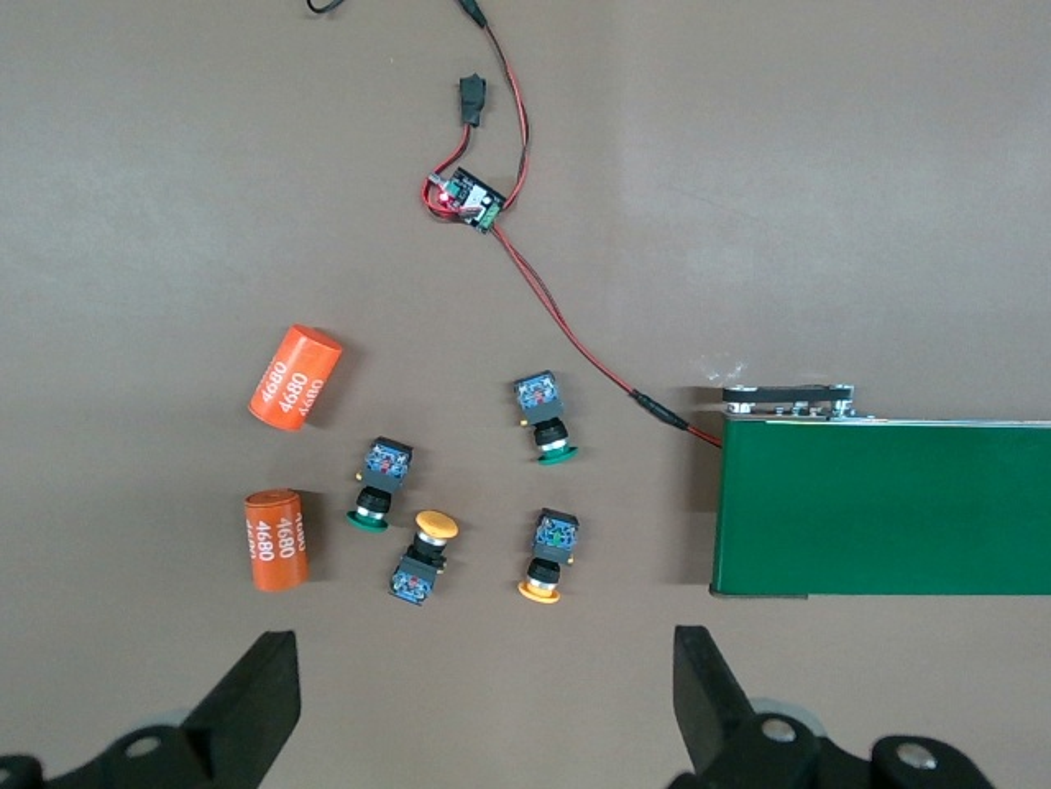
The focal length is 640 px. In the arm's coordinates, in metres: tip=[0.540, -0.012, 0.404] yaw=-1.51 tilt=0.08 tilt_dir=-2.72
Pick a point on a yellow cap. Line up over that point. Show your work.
Yellow cap: pixel (436, 525)
Going straight down, the gripper lands at: (505, 395)
Gap right in the image ≈ -0.064 m
Gap up in the image ≈ -0.109 m
Image right, in the arm's axes = (cos(yaw), sin(yaw)) = (cos(-1.51), sin(-1.51)) = (0.061, -0.998)
Image up, in the arm's axes = (-sin(yaw), cos(yaw)) = (0.998, 0.061)
Move = gap right × image right + gap up × image up = -0.064 × (0.061, -0.998) + (-0.109) × (0.998, 0.061) = (-0.113, 0.057) m
Goal = tip + move = (0.540, -0.012) + (-0.113, 0.057) = (0.427, 0.045) m
Distance to move = √((-0.113)² + 0.057²) = 0.127 m
Lined up before the move (within 0.02 m)? 0.127 ≥ 0.02, so no
